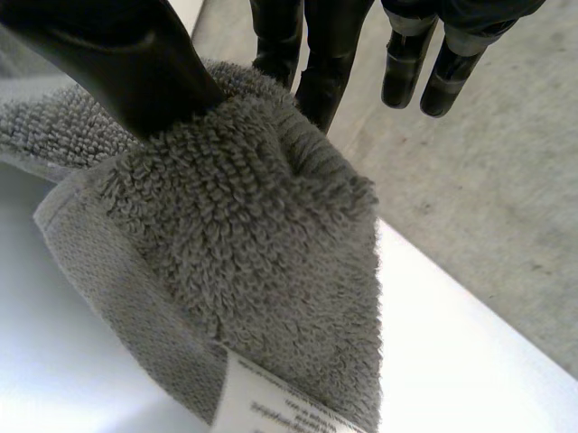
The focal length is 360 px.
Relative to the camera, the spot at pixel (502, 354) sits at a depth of 0.532 meters.
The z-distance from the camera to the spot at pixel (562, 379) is 0.550 meters.
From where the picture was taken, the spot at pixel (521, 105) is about 0.572 meters away.
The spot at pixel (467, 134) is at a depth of 0.623 meters.
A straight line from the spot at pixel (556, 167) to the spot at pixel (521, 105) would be 0.112 meters long.
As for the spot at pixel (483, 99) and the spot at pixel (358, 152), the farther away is the spot at pixel (358, 152).
